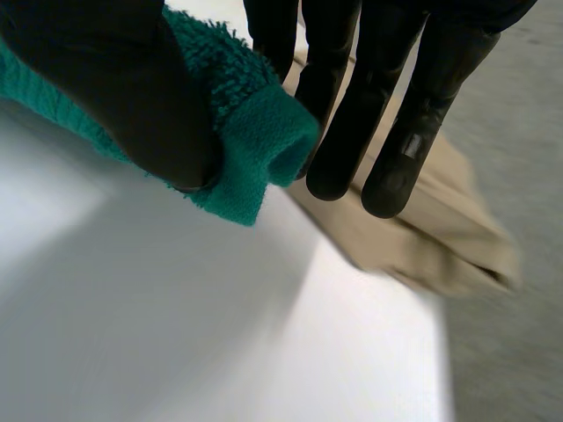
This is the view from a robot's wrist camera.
Depth reading at the spot at pixel column 517, row 385?
A. 48.0 centimeters
B. 27.0 centimeters
C. 85.3 centimeters
D. 15.2 centimeters
C.
Please tell me the depth of the spot at pixel column 539, row 325 as seen from the camera.
A. 75.0 centimeters
B. 42.4 centimeters
A.
Say the depth of the spot at pixel column 252, row 347.
A. 25.7 centimeters
B. 16.9 centimeters
B.
What is the Euclidean distance between the spot at pixel column 357, row 221 and the spot at pixel column 500, row 252?
A. 9.5 centimeters
B. 15.3 centimeters
A.
What's the depth to the spot at pixel column 357, row 221?
A. 43.4 centimeters
B. 24.5 centimeters
B.
